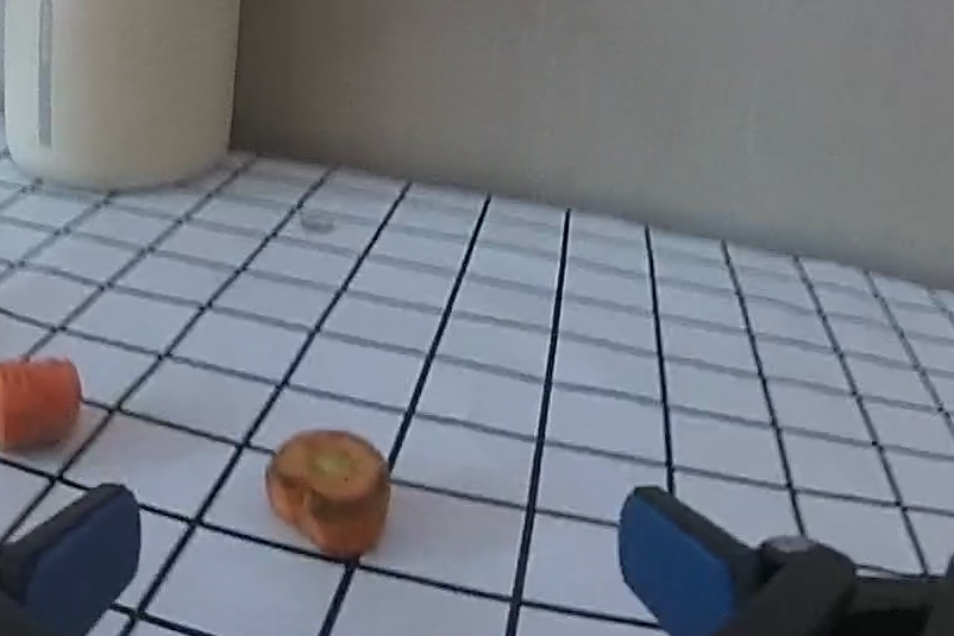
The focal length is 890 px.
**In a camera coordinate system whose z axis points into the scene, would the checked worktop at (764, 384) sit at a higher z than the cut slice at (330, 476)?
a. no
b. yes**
b. yes

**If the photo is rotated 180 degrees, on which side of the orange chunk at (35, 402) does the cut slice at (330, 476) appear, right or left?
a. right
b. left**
b. left

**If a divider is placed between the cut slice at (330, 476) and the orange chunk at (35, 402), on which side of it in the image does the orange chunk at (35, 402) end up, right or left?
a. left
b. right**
a. left

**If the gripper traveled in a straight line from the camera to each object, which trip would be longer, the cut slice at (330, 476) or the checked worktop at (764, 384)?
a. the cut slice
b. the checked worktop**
b. the checked worktop

